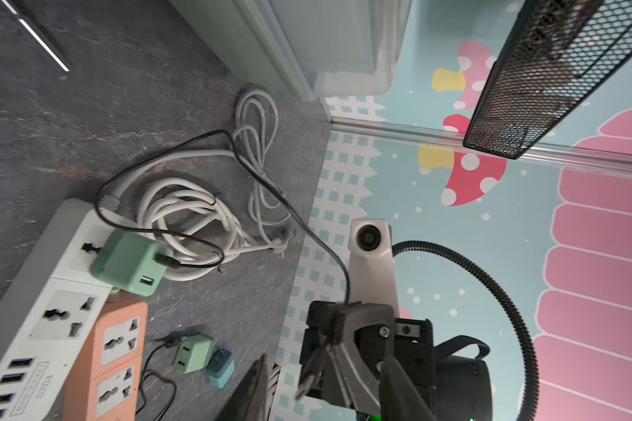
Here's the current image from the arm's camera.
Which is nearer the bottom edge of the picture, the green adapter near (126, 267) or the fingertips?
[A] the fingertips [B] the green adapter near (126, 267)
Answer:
[A]
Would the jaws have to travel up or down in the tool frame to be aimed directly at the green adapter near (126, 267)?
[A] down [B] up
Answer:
[A]
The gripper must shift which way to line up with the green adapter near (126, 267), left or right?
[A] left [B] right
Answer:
[A]
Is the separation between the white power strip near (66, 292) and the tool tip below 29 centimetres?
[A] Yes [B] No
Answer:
[A]
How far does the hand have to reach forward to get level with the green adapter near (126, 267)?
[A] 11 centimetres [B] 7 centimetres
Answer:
[A]
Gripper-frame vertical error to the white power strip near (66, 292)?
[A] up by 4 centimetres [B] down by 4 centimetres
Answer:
[B]
